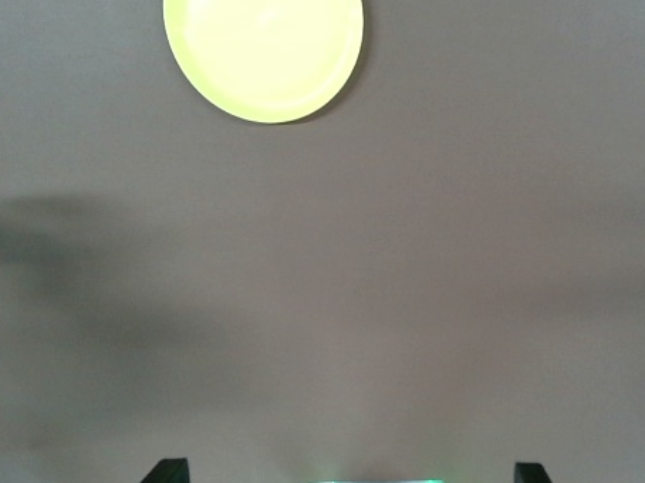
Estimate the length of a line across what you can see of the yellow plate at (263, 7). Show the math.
Real size ~ 18.6 cm
Edge pixels: (165, 28), (362, 28)
Apparent size = 362 - 165 = 197 px
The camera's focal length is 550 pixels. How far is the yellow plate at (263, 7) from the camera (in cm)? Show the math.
Depth = focal length * real size / apparent size = 550 * 18.6 / 197 = 51.9 cm
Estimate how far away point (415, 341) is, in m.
0.645
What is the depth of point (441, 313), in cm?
63.1
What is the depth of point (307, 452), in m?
0.705
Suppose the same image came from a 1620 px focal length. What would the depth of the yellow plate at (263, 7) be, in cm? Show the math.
Depth = focal length * real size / apparent size = 1620 * 18.6 / 197 = 153.0 cm
